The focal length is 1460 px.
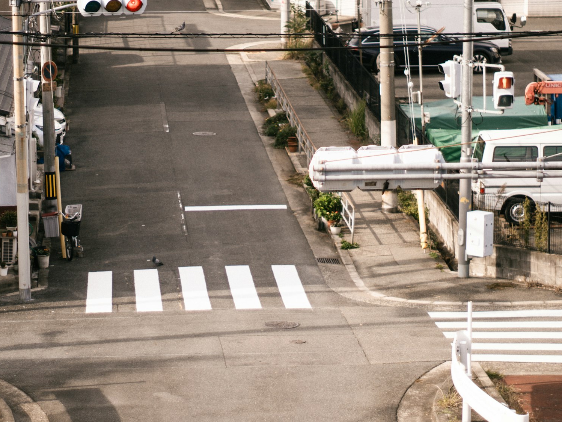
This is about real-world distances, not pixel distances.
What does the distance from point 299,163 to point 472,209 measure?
8777 millimetres

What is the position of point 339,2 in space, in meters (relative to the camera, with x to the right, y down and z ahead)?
(2.24, -8.05, 56.70)

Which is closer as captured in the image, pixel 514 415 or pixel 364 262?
pixel 514 415

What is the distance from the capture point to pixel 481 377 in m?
23.1

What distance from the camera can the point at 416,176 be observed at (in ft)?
52.0

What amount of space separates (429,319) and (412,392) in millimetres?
4468

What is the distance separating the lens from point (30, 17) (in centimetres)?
3108

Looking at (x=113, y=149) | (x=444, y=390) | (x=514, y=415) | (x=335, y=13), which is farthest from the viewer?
(x=335, y=13)

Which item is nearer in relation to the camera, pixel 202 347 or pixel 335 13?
pixel 202 347

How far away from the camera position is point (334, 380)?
23.9 metres

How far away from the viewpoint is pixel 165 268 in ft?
101

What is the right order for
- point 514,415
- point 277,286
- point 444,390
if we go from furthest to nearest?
point 277,286, point 444,390, point 514,415

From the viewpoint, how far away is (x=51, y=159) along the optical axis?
1274 inches

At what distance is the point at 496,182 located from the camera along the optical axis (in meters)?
32.3

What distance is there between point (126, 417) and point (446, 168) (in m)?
8.05

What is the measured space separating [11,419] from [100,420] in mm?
1375

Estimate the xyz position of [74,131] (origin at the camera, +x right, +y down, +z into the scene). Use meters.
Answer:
(-6.11, -2.36, 42.93)

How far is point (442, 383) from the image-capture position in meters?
23.7

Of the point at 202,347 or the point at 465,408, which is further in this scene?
the point at 202,347

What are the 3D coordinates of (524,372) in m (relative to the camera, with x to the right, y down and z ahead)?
(3.98, 2.65, 24.31)

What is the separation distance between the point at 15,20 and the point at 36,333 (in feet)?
20.9

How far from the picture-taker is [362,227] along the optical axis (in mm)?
34004

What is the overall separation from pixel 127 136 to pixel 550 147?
1412 cm
